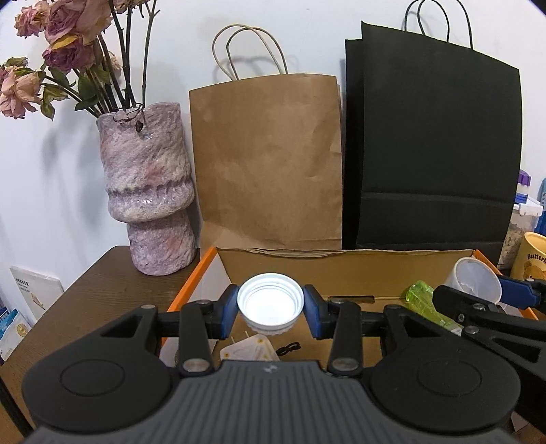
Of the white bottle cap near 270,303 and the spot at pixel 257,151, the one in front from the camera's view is the white bottle cap near 270,303.
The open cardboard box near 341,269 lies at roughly 28 centimetres from the camera.
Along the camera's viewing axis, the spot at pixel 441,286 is 14 centimetres out.
